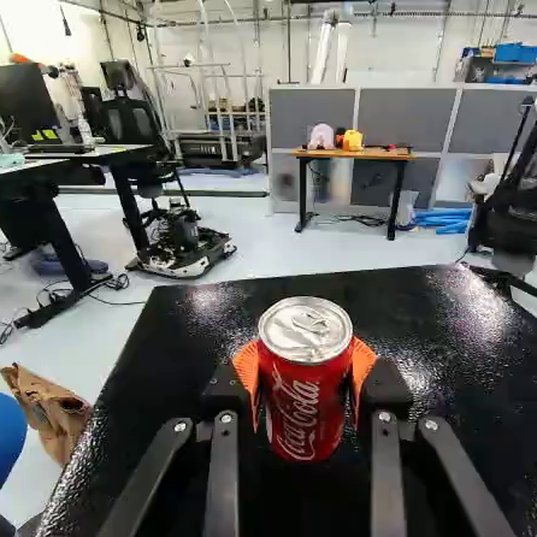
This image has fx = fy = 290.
> the red drink can how wide
It's about 45mm across.
> Give an estimate of the overall length of the red drink can.
I make the red drink can about 109mm.
> Tell me the distance from the viewpoint to the brown bag.
It's 838mm away.
